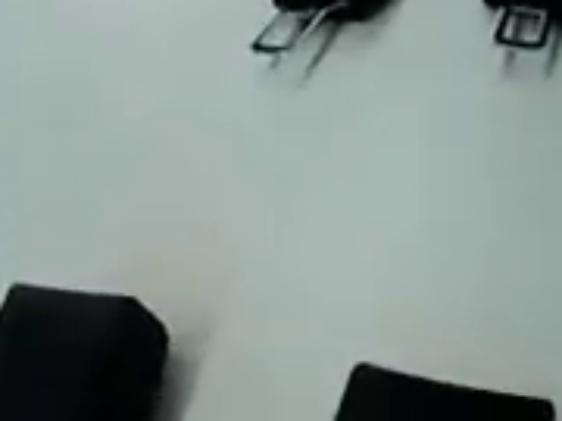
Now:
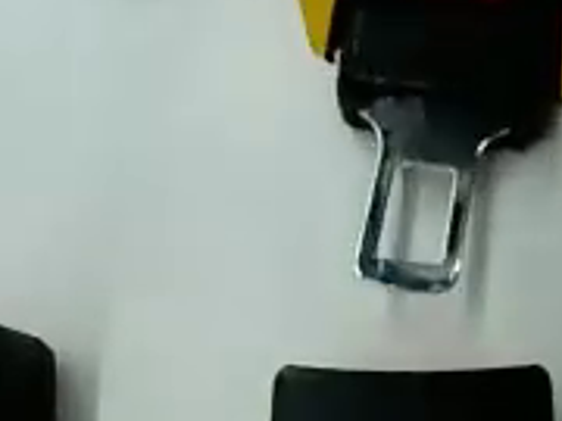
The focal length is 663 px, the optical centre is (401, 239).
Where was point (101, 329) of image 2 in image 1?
[211, 323]
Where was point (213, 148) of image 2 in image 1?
[327, 208]
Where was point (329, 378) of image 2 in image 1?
[389, 378]
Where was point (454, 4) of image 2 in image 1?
moved
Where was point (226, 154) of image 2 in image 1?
[336, 214]
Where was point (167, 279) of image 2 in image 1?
[273, 298]
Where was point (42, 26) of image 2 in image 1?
[199, 89]
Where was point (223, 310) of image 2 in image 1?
[313, 328]
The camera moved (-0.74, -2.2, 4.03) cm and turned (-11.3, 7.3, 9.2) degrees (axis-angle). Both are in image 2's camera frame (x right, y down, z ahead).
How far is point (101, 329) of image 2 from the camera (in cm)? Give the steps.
In image 1: (211, 323)
Lens distortion: too large to triangulate
Estimated depth ≈ 14.9 cm
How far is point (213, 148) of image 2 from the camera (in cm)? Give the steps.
In image 1: (327, 208)
Lens distortion: too large to triangulate
Estimated depth ≈ 16.7 cm
